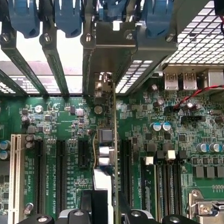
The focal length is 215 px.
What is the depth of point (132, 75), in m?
0.150
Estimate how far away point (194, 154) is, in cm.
21.0
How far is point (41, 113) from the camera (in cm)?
21.3
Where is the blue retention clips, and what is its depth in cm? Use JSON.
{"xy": [67, 8], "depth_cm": 9.2}
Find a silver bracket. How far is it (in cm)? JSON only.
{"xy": [111, 44], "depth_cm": 10.7}
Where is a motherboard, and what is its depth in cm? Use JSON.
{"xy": [71, 148], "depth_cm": 20.9}
